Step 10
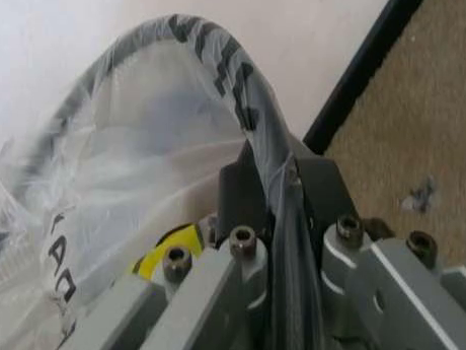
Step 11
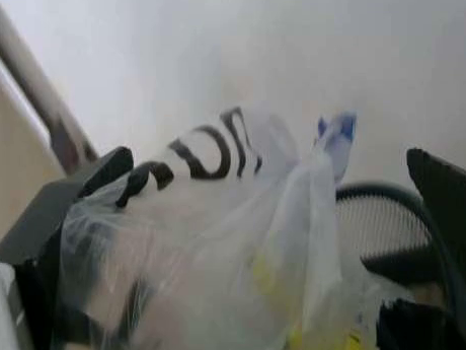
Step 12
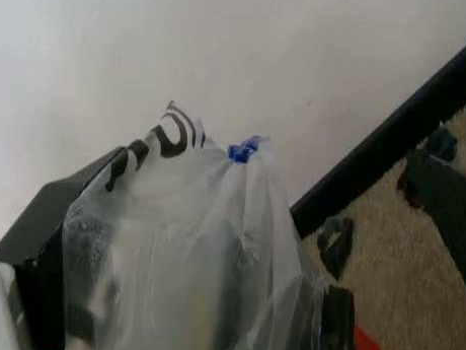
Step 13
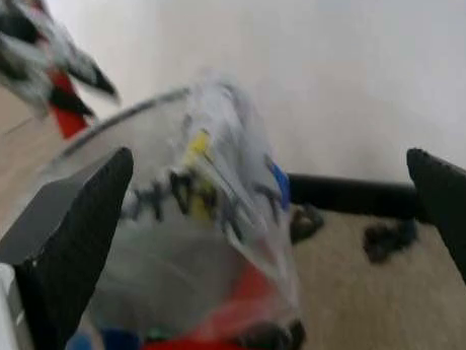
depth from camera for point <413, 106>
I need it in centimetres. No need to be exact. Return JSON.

{"result_cm": 46}

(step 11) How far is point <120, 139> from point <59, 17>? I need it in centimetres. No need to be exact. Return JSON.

{"result_cm": 24}

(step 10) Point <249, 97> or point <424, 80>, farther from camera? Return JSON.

{"result": "point <424, 80>"}

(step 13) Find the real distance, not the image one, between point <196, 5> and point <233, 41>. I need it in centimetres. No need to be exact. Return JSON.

{"result_cm": 9}

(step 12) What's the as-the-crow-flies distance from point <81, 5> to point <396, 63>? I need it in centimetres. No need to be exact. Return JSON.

{"result_cm": 39}

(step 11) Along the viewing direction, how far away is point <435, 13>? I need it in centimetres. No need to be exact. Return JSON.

{"result_cm": 34}

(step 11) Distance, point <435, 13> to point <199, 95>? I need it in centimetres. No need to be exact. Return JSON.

{"result_cm": 37}

